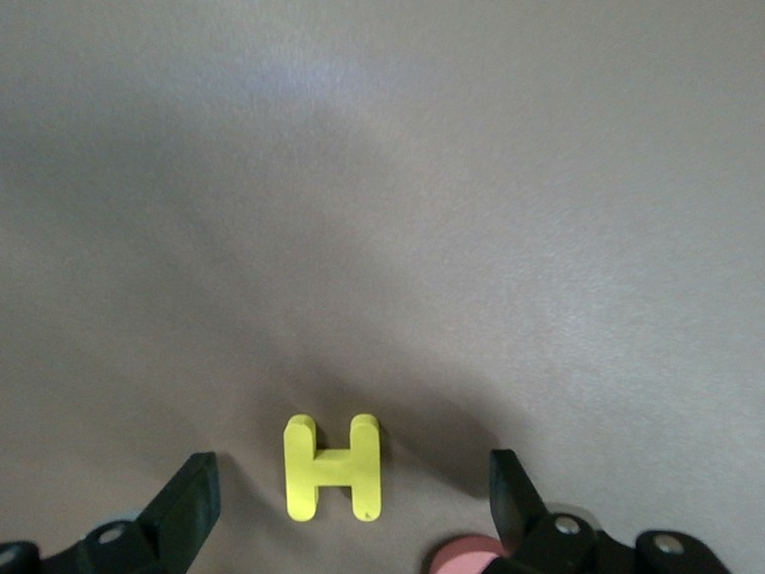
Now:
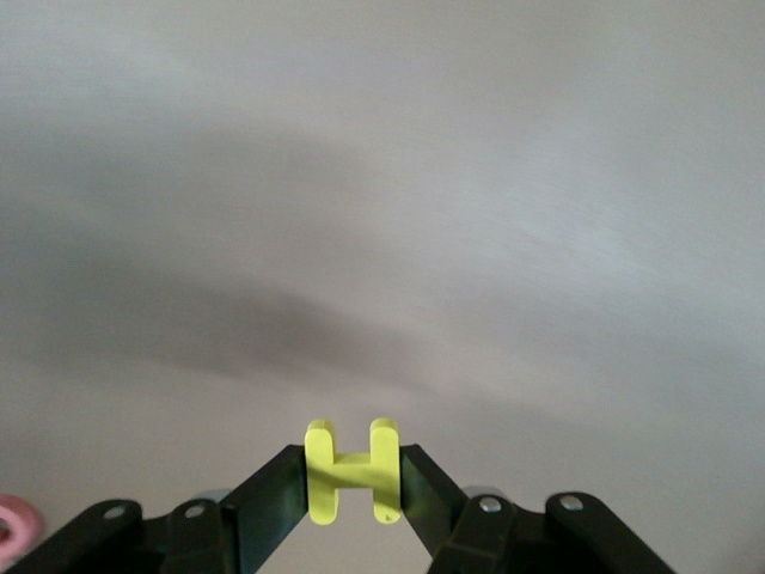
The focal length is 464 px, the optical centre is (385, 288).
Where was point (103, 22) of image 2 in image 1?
out of view
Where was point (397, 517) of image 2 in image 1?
moved
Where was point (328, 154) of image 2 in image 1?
out of view
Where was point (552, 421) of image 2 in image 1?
out of view
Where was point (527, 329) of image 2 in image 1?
out of view
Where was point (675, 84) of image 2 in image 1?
out of view
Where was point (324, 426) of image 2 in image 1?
moved
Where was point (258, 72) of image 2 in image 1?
out of view
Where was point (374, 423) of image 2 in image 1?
moved
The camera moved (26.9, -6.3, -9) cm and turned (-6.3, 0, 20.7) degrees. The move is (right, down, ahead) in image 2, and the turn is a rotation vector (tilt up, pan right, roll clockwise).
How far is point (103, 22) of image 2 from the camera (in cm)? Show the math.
In image 1: out of view, so can't triangulate
Depth by eye ≈ 20.2 cm
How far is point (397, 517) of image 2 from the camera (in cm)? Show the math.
In image 1: it moved, so can't triangulate
Depth by eye ≈ 14.3 cm
